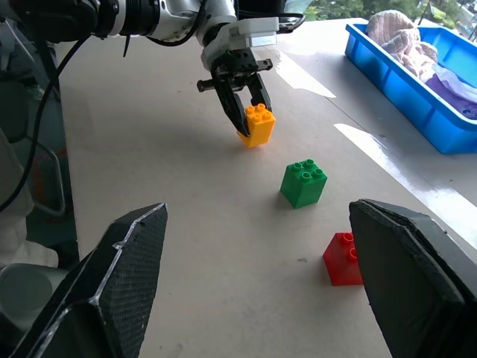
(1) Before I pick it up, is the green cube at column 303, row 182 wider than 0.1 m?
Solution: no
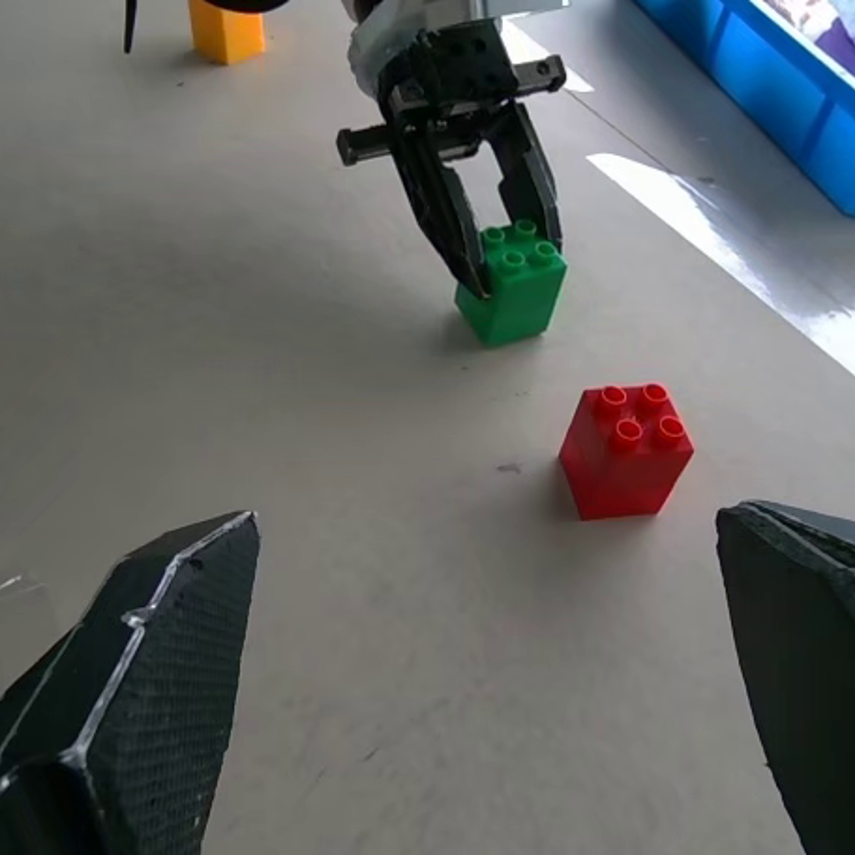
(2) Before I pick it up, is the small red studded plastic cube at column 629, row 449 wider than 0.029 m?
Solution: yes
